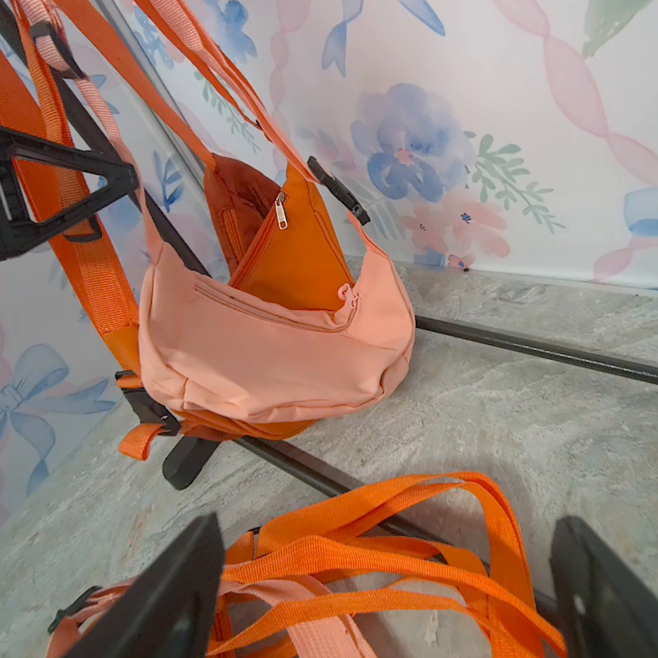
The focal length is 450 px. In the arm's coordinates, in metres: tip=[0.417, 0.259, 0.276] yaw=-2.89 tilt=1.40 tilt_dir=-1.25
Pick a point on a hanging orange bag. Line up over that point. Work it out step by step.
Hanging orange bag: at (289, 239)
Spot straight below the gripper: below the image
Gap right in the image ≈ -0.151 m
Gap up in the image ≈ 0.342 m
Image right, in the arm's axes = (cos(yaw), sin(yaw)) = (cos(-2.89), sin(-2.89)) = (-0.969, -0.249)
Image up, in the arm's axes = (-sin(yaw), cos(yaw)) = (0.249, -0.969)
Move = gap right × image right + gap up × image up = -0.151 × (-0.969, -0.249) + 0.342 × (0.249, -0.969) = (0.231, -0.294) m
Goal = tip + move = (0.417, 0.259) + (0.231, -0.294) = (0.648, -0.035) m
Distance to move = √(0.231² + (-0.294)²) = 0.374 m
Lined up already (within 0.02 m)? 0.374 ≥ 0.02, so no
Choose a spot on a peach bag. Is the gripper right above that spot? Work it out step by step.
Peach bag: at (269, 344)
Spot straight below the gripper: below the image
Gap right in the image ≈ -0.165 m
Gap up in the image ≈ 0.239 m
Image right, in the arm's axes = (cos(yaw), sin(yaw)) = (cos(-2.89), sin(-2.89)) = (-0.969, -0.249)
Image up, in the arm's axes = (-sin(yaw), cos(yaw)) = (0.249, -0.969)
Move = gap right × image right + gap up × image up = -0.165 × (-0.969, -0.249) + 0.239 × (0.249, -0.969) = (0.219, -0.191) m
Goal = tip + move = (0.417, 0.259) + (0.219, -0.191) = (0.636, 0.068) m
Distance to move = √(0.219² + (-0.191)²) = 0.291 m
Lined up (within 0.02 m)? 0.291 ≥ 0.02, so no
